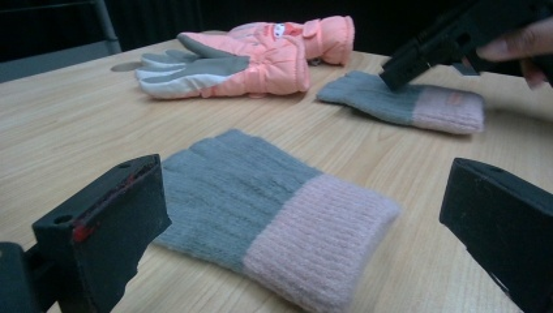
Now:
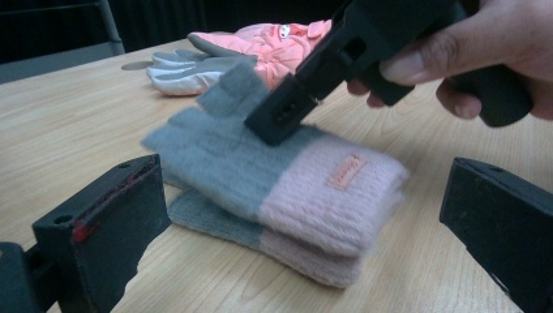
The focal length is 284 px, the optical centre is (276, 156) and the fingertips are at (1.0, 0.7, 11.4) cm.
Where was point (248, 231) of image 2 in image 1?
[230, 253]
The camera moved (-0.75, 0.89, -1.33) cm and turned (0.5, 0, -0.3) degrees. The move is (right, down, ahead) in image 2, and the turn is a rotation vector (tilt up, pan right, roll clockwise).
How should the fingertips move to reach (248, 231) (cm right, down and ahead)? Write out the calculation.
Same point in image 1: (230, 253)
Lens distortion: small
Without the rotation = (230, 253) rotated by (-0.5, 0, 0.3) degrees = (229, 256)
Disparity in y = 256 - 231 = 25 px
Pixels from centre = 256 - 156 = 100 px
Depth = (focal length × move down - pixels from centre × move ahead) / disparity = (284 × 0.89 - 100 × (-1.33)) / 25 = (252.76 - (-133)) / 25 = 385.76 / 25 = 15.4 cm
Right of the camera = (x - centre x) × depth / focal length = (248 - 276) × 15.4 / 284 = -1.5 cm
Down from the camera = (y - centre y) × depth / focal length = (231 - 156) × 15.4 / 284 = 4.1 cm
From the fingertips = (right, down, depth) - fingertips = (-1.5, 4.1, 15.4) - (1.0, 0.7, 11.4) = (-2.5, 3.4, 4.0) cm
Between the fingers? no
